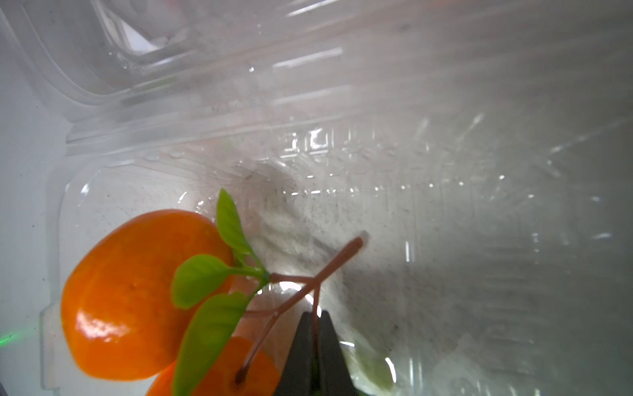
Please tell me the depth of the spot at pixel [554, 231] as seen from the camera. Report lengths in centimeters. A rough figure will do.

9 centimeters

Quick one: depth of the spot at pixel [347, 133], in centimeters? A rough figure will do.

12 centimeters

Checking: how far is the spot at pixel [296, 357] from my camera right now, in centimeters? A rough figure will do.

7 centimeters

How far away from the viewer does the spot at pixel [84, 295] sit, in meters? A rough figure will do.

0.08 meters

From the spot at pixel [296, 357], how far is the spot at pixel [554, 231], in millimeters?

112 millimeters

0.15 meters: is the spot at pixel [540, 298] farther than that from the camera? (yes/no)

No

